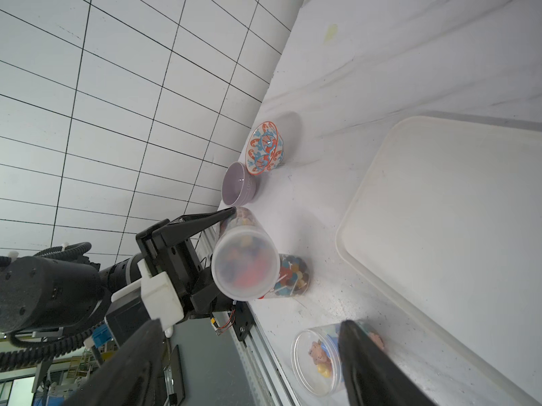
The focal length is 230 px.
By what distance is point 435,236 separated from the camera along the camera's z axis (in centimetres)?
30.4

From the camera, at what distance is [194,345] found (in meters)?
0.723

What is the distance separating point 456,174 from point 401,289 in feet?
0.492

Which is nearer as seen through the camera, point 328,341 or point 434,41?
point 328,341

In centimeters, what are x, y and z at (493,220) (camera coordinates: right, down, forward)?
(23.7, 1.7, 27.0)

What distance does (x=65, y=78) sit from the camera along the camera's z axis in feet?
1.489

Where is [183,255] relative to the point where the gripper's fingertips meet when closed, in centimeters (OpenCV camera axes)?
(-9.2, 0.5, 15.7)

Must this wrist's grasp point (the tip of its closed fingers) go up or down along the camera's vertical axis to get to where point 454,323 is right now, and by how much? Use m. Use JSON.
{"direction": "down", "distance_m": 0.076}

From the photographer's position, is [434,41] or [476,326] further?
[434,41]

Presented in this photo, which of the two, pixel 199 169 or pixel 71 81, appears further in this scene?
pixel 199 169

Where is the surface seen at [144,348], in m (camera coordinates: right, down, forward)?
(-0.045, 0.048, 0.077)

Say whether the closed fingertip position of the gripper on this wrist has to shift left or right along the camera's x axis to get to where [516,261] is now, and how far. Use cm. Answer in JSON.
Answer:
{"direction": "right", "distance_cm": 25.1}

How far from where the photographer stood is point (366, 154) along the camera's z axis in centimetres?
39.8

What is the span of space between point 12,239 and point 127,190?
297 millimetres

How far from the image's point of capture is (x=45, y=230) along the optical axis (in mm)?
556

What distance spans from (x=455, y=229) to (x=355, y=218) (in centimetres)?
12.6

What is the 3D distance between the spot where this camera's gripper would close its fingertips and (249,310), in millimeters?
495

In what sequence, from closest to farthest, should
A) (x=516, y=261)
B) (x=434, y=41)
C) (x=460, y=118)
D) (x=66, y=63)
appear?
(x=516, y=261) < (x=460, y=118) < (x=434, y=41) < (x=66, y=63)

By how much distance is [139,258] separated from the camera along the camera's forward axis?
235 mm

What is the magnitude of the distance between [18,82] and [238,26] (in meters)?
0.511

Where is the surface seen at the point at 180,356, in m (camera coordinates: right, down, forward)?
(-0.329, 0.515, 0.790)

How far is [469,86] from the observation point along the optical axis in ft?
1.014

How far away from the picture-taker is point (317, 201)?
0.456 metres

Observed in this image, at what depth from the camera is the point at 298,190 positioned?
0.500 meters

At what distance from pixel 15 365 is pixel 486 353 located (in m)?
0.430

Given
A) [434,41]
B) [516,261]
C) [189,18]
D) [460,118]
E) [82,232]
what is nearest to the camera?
[516,261]

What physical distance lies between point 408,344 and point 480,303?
0.093 m
